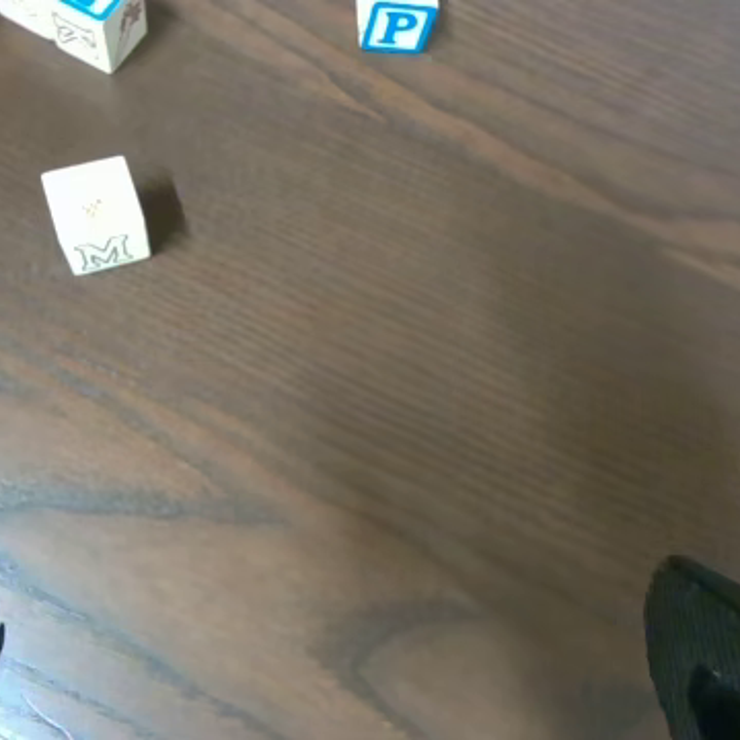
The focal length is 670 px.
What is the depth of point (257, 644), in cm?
23.1
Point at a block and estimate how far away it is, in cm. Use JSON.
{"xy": [91, 192], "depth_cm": 23.9}
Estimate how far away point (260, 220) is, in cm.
27.8
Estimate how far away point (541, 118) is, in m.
0.315
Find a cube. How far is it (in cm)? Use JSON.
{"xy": [114, 31], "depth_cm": 27.0}
